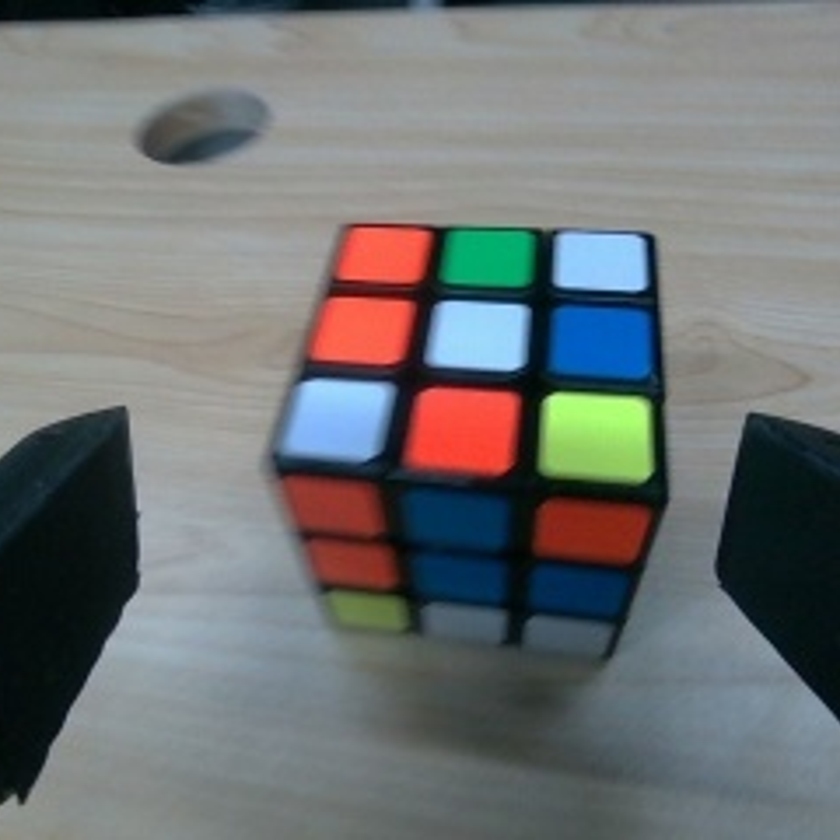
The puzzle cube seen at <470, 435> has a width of 5 centimetres.
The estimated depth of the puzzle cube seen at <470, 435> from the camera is 11 centimetres.
